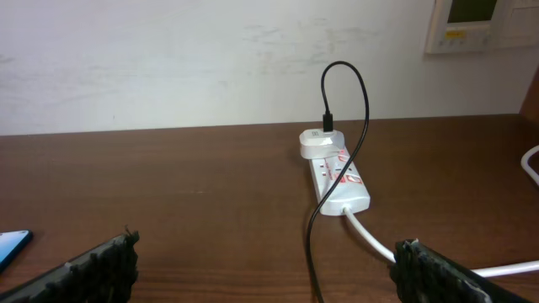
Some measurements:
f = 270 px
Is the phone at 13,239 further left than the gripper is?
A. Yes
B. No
A. Yes
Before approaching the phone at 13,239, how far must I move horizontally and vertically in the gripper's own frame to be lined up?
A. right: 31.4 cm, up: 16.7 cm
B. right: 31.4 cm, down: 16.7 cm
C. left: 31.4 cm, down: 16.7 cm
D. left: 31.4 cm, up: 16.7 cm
C. left: 31.4 cm, down: 16.7 cm
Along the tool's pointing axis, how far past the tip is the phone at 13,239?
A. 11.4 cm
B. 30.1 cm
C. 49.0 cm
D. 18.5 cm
D. 18.5 cm
